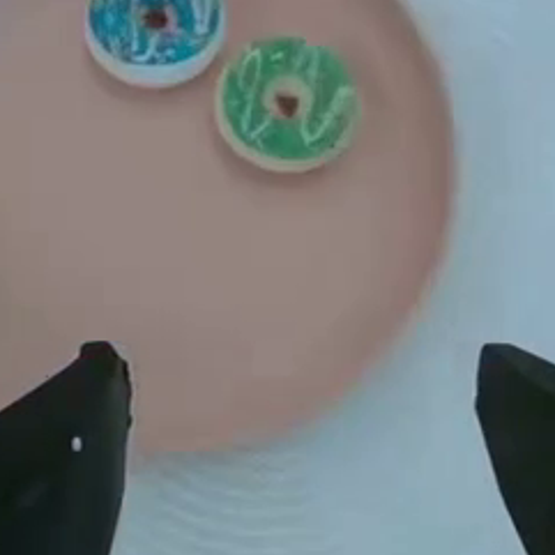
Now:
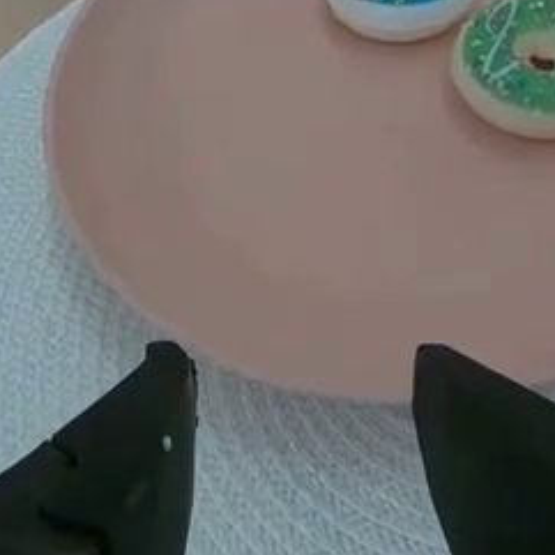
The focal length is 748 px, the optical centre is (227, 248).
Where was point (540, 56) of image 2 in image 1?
[284, 96]
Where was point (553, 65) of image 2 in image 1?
[296, 107]
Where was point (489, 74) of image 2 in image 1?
[248, 132]
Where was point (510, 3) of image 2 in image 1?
[255, 57]
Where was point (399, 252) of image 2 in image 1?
[197, 297]
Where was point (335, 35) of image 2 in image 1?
[105, 86]
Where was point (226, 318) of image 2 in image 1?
hidden
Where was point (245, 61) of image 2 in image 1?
[27, 125]
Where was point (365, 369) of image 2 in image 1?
[189, 414]
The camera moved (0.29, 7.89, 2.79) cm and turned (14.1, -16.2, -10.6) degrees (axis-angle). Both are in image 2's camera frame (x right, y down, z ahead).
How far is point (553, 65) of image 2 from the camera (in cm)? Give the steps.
In image 1: (296, 107)
Lens distortion: small
Without the rotation = (296, 107) rotated by (-14.1, 16.2, 10.6) degrees = (528, 326)
Shift in y = 326 − 65 = 261 px
Pixels from centre = 326 − 248 = 78 px
Depth = (focal length × move down − pixels from centre × move ahead) ÷ shift = (748 × 7.89 − 78 × 2.79) ÷ 261 = (5901.72 − 217.62) ÷ 261 = 5684.1 ÷ 261 = 21.8 cm
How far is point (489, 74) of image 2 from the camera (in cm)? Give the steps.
In image 1: (248, 132)
Lens distortion: small
Without the rotation = (248, 132) rotated by (-14.1, 16.2, 10.6) degrees = (471, 343)
Shift in y = 343 − 74 = 269 px
Pixels from centre = 343 − 248 = 95 px
Depth = (focal length × move down − pixels from centre × move ahead) ÷ shift = (748 × 7.89 − 95 × 2.79) ÷ 269 = (5901.72 − 265.05) ÷ 269 = 5636.67 ÷ 269 = 21.0 cm
